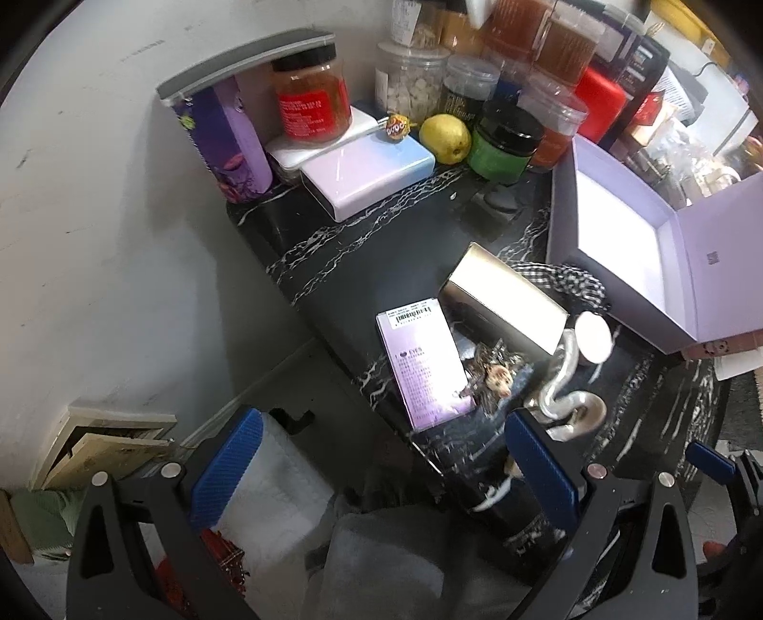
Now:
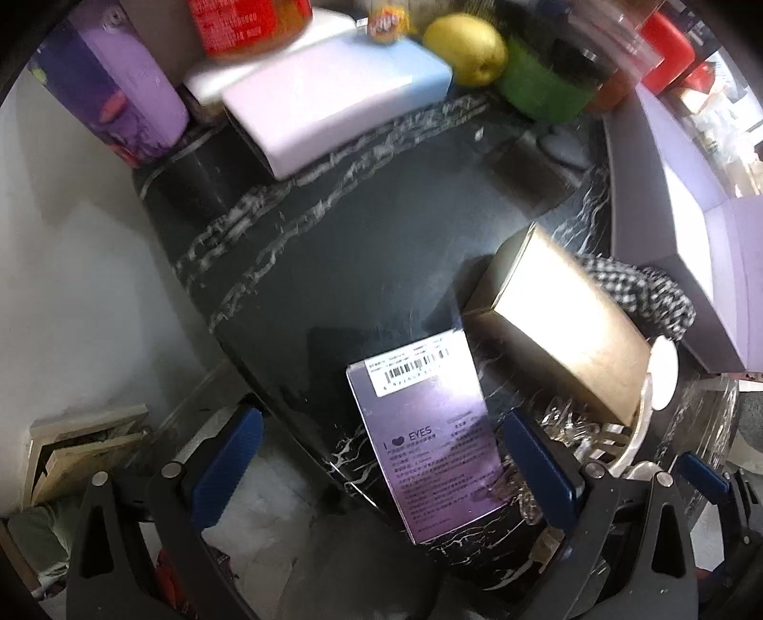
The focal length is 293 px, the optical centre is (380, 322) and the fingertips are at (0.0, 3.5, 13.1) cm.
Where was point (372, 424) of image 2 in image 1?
[389, 343]
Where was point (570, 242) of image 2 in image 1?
[511, 257]
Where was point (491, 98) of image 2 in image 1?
[464, 170]
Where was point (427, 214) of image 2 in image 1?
[420, 244]
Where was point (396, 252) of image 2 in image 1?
[402, 263]
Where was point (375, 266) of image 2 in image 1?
[391, 270]
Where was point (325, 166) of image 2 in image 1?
[362, 216]
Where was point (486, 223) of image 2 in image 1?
[454, 248]
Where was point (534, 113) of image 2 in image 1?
[489, 176]
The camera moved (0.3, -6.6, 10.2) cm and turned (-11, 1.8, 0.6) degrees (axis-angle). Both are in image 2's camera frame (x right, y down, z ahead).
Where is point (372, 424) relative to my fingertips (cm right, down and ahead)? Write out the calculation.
In image 1: (389, 343)
Lens distortion: small
With the camera's turn undone = (389, 343) rotated by (11, -1.8, -0.6) degrees = (380, 286)
Parallax in y = 286 - 424 = -138 px
Pixels from centre = 286 - 322 = -36 px
Depth = (focal length * move down - pixels from centre * move ahead) / parallax = (293 * (-6.6) - (-36) * 10.2) / (-138) = (-1933.8 - (-367.2)) / (-138) = -1566.6 / (-138) = 11.4 cm
Right of the camera ≈ -0.3 cm
Down from the camera ≈ 4.1 cm
From the fingertips = (right, down, depth) - fingertips = (-0.3, 4.1, 11.4) - (0.0, 3.5, 13.1) = (-0.3, 0.6, -1.7) cm
Is that point where the fingertips would close? yes
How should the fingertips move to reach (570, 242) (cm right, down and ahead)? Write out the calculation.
In image 1: (511, 257)
Lens distortion: too large to triangulate
Depth ≈ 15.0 cm
Right of the camera ≈ 11.9 cm
Down from the camera ≈ -5.0 cm
From the fingertips = (right, down, depth) - fingertips = (11.9, -5.0, 15.0) - (0.0, 3.5, 13.1) = (11.9, -8.5, 1.9) cm
Is that point where the fingertips would close? no
